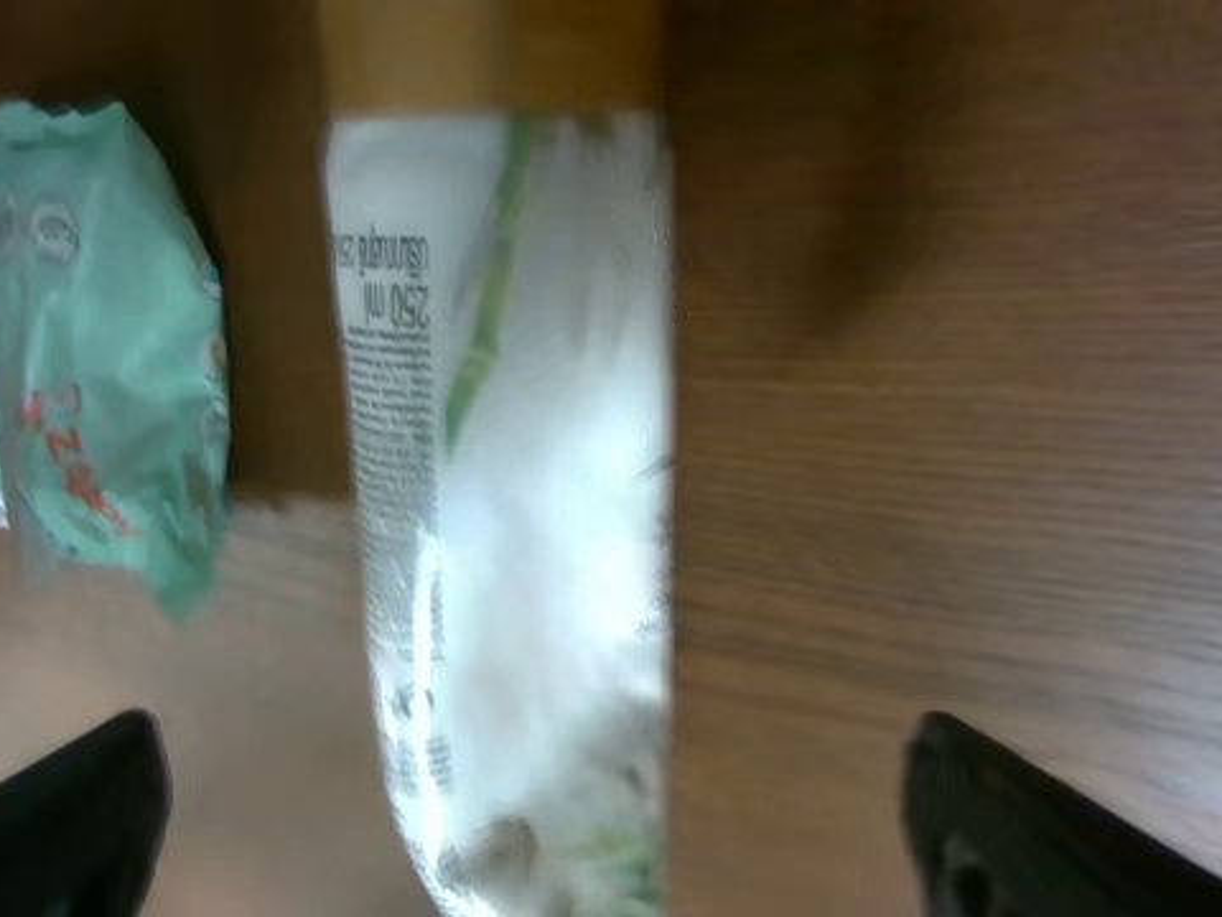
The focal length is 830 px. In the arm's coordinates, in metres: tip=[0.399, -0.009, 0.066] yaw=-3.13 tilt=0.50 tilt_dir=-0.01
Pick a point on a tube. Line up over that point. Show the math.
Tube: pixel (510, 510)
Where the gripper would land: (715, 497)
Error right in the picture ≈ -0.010 m
Error up in the picture ≈ 0.023 m
Picture right, in the arm's axes = (cos(yaw), sin(yaw)) = (cos(-3.13), sin(-3.13)) = (-1.000, -0.012)
Picture up, in the arm's axes = (-sin(yaw), cos(yaw)) = (0.012, -1.000)
Move = error right × picture right + error up × picture up = -0.010 × (-1.000, -0.012) + 0.023 × (0.012, -1.000) = (0.010, -0.023) m
Goal = tip + move = (0.399, -0.009) + (0.010, -0.023) = (0.409, -0.032) m
Distance to move = √(0.010² + (-0.023)²) = 0.025 m
Lined up to begin with (within 0.02 m)? 0.025 ≥ 0.02, so no
